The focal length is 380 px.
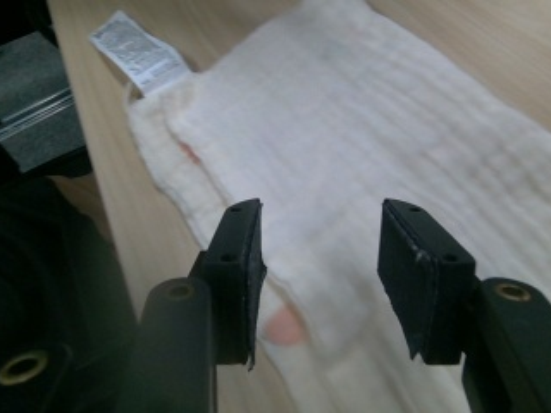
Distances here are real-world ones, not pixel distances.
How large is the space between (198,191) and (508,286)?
0.440 feet

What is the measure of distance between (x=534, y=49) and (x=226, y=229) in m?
0.186

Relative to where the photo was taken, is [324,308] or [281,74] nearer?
[324,308]

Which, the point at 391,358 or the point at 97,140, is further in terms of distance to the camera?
the point at 97,140

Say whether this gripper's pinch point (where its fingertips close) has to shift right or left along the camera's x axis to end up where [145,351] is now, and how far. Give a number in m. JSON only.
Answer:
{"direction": "left", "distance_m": 0.032}

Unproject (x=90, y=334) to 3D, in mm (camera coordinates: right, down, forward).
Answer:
(-98, 68, 201)

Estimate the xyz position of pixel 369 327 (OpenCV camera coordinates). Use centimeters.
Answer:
(3.3, 4.3, 13.2)

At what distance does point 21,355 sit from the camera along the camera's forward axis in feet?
0.194

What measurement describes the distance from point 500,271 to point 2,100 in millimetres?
1655

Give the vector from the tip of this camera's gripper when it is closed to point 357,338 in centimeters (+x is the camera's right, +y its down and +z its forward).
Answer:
(1.6, 4.0, 1.9)

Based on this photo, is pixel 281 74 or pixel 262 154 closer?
pixel 262 154

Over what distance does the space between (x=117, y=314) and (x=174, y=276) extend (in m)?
0.081

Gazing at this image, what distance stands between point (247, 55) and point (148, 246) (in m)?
0.120

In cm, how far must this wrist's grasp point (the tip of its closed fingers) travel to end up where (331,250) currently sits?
3.9

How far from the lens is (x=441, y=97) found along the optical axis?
0.571 ft

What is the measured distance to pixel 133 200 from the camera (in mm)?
178

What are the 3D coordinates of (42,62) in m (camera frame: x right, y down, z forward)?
(-0.866, -0.535, 1.413)

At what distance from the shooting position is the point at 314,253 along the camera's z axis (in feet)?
0.488

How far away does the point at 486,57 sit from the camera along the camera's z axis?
0.594 ft

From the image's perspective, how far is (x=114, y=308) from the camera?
0.215m

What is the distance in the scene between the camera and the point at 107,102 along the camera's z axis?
214 millimetres

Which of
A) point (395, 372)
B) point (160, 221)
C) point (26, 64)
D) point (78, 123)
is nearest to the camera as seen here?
point (395, 372)

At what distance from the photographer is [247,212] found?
95 millimetres

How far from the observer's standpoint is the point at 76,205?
275 mm

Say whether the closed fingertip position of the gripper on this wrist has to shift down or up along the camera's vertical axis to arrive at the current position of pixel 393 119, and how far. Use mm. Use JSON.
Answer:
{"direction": "up", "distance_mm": 47}

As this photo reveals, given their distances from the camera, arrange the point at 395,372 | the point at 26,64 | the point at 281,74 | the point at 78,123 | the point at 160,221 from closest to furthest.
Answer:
the point at 395,372
the point at 160,221
the point at 281,74
the point at 78,123
the point at 26,64

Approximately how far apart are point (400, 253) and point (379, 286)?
0.193ft
